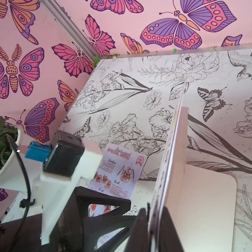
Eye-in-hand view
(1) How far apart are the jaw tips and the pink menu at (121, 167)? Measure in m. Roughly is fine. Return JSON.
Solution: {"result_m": 0.34}
